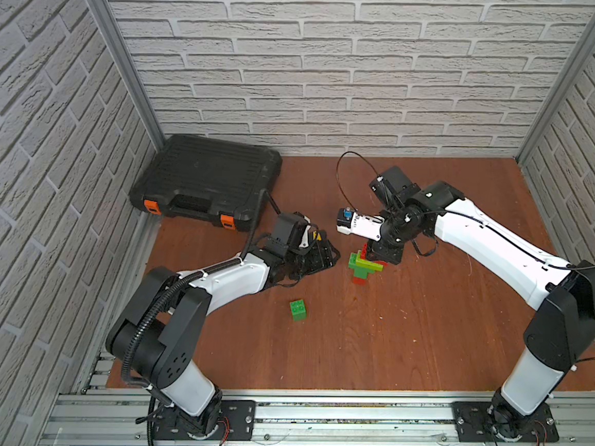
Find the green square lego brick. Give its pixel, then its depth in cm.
(298, 307), 87.4 cm
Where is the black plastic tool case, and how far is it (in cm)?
(224, 183), 107.5 cm
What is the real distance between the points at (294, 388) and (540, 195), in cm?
93.4
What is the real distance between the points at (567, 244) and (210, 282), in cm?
98.4
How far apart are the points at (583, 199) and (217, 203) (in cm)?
96.9
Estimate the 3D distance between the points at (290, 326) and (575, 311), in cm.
60.6
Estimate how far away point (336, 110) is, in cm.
114.5
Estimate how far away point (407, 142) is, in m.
1.234
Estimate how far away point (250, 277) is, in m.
0.614
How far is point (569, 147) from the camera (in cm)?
104.1
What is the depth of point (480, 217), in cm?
55.3
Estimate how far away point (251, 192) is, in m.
1.038
